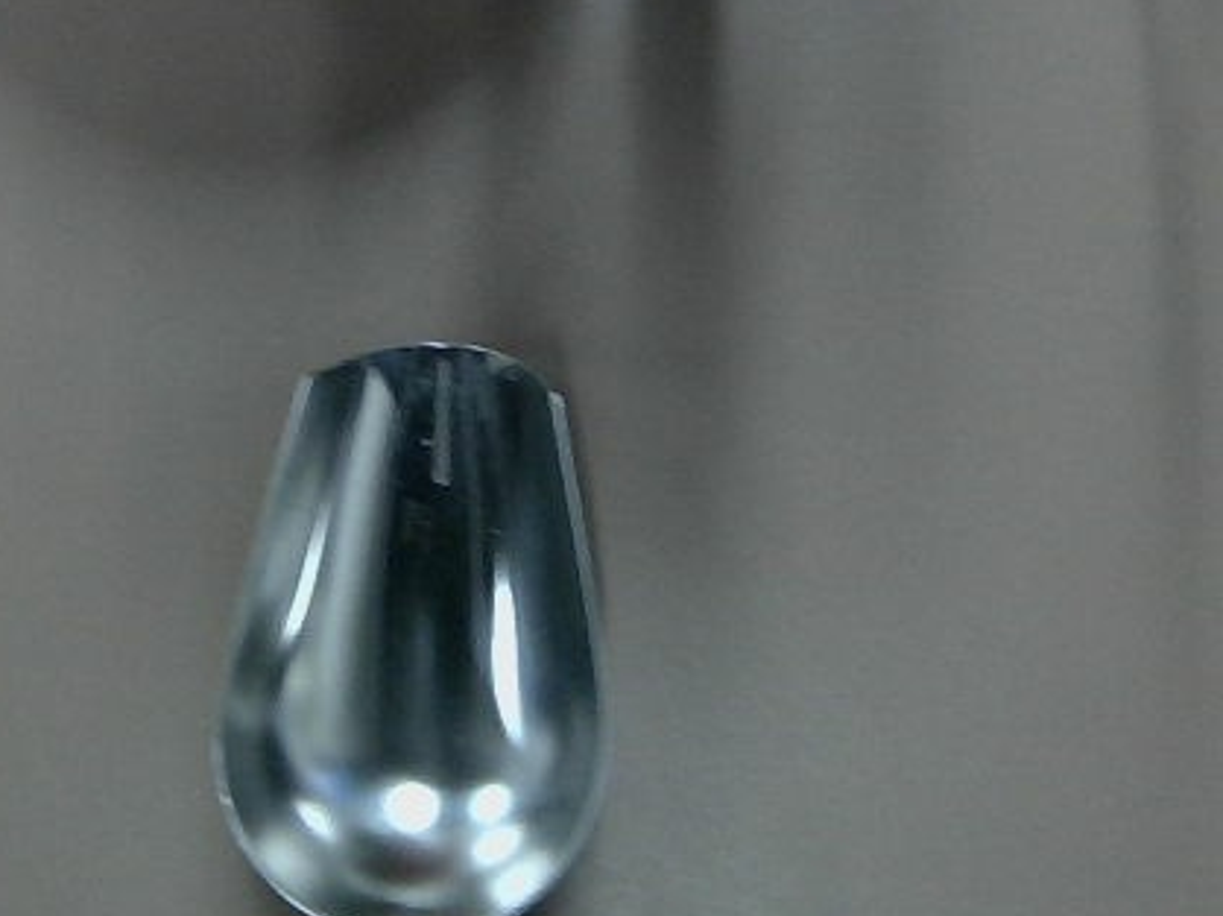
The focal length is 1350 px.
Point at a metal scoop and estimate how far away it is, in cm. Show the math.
Pixel: (408, 636)
Endpoints: (229, 657), (598, 657)
Apparent size = 598 - 229 = 369 px
Physical size ~ 9.5 cm
Distance = focal length * physical size / apparent size = 1350 * 9.5 / 369 = 34.8 cm
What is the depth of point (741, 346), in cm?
37.4
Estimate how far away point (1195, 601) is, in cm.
35.5
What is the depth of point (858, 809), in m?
0.359
